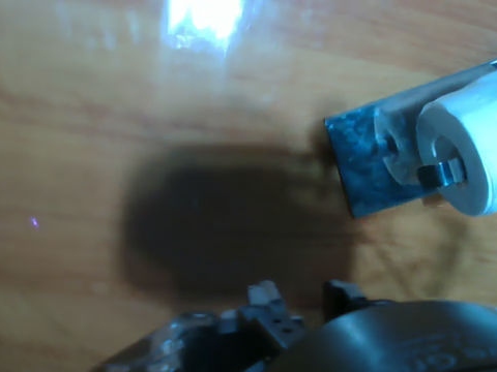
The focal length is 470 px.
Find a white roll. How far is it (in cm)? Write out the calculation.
Location: (480, 124)
Endpoints: (480, 79), (480, 214)
Size in the image = 214 - 79 = 135 px
Actual size ≈ 9.6 cm
Distance = focal length * actual size / size in the image = 470 * 9.6 / 135 = 33.4 cm
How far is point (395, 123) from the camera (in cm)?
40.1
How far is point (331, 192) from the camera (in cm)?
42.3
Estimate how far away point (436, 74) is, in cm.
40.1
